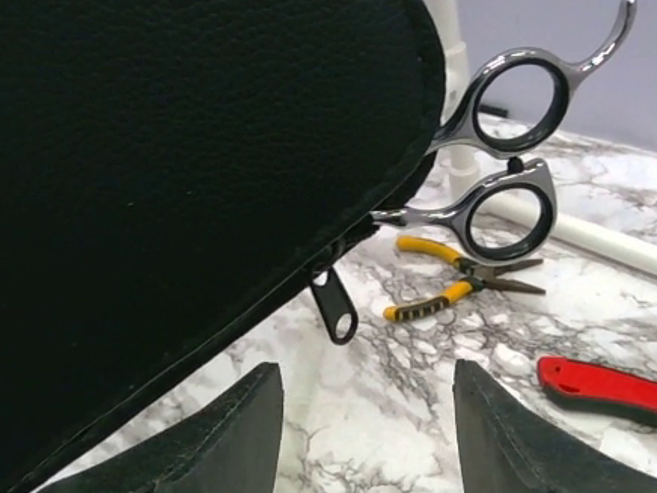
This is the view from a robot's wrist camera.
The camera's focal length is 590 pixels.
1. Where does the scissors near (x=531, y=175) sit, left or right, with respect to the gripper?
right
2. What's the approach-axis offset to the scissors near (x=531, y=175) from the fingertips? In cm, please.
3.8 cm
